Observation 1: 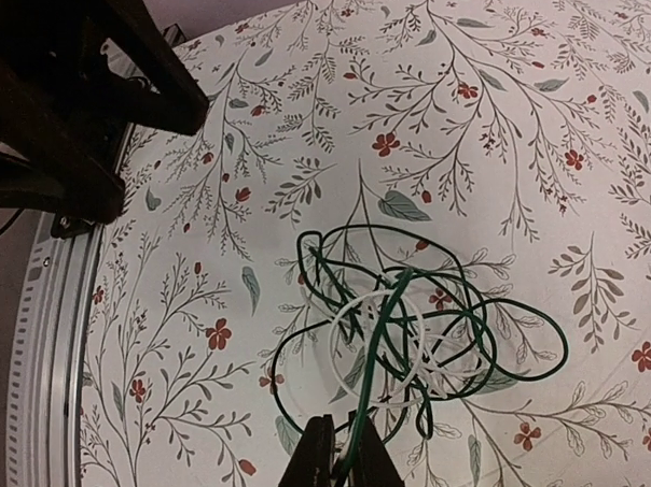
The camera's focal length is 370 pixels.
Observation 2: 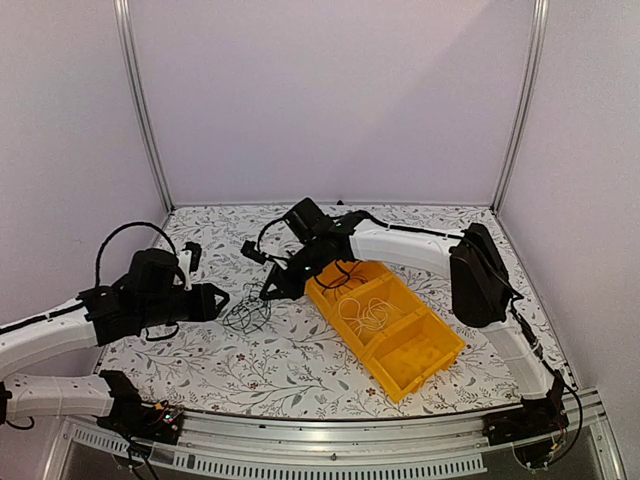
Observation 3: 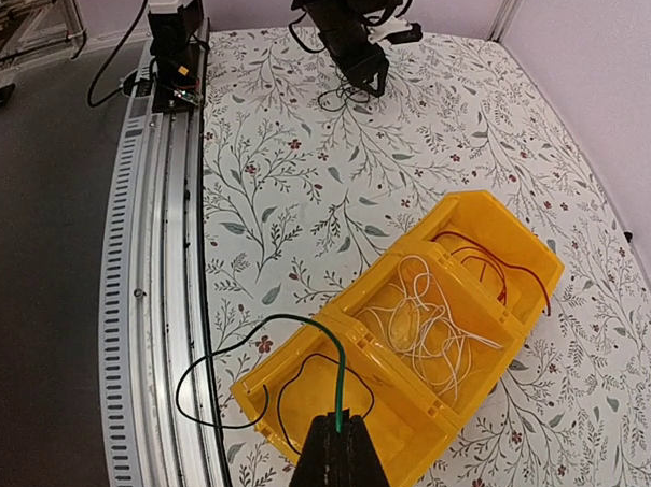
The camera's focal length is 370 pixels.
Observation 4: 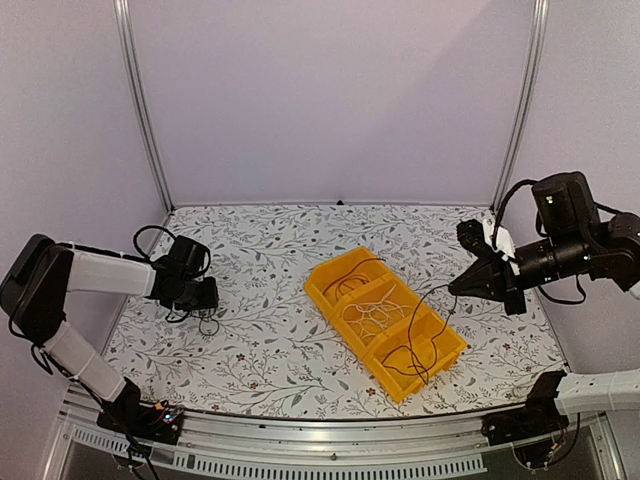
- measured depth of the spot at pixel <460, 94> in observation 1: 9.3 inches
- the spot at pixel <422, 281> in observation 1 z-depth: 7.6 inches
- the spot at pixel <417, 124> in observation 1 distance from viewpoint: 9.3 inches
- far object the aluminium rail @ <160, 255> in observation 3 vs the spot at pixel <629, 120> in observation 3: the spot at pixel <629, 120> in observation 3
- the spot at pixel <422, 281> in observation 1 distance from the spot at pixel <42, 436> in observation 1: 13.3 inches
